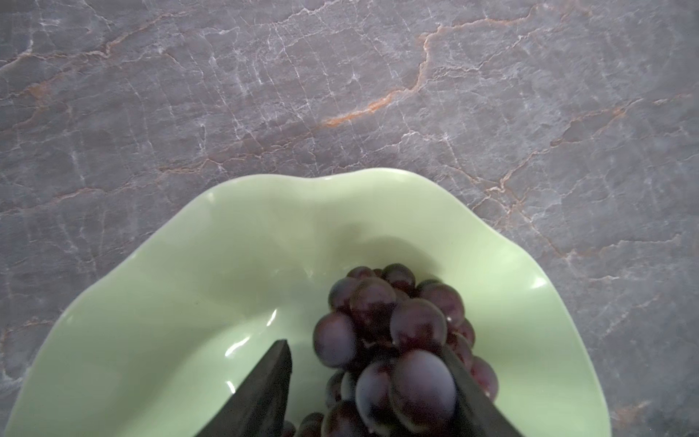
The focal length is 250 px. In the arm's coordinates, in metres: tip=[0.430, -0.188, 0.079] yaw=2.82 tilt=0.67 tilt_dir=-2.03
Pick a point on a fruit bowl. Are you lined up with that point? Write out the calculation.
Fruit bowl: at (154, 345)
Where the gripper would land if it went straight down: (350, 357)
Gap right in the image ≈ -0.086 m
Gap up in the image ≈ 0.001 m
Image right, in the arm's axes = (cos(yaw), sin(yaw)) = (cos(2.82), sin(2.82)) = (-0.949, 0.316)
Image up, in the arm's axes = (-sin(yaw), cos(yaw)) = (-0.316, -0.949)
Move = gap right × image right + gap up × image up = -0.086 × (-0.949, 0.316) + 0.001 × (-0.316, -0.949) = (0.081, -0.028) m
Goal = tip + move = (0.430, -0.188) + (0.081, -0.028) = (0.511, -0.216) m
Distance to move = √(0.081² + (-0.028)²) = 0.086 m
Lined up (within 0.02 m)? 0.086 ≥ 0.02, so no
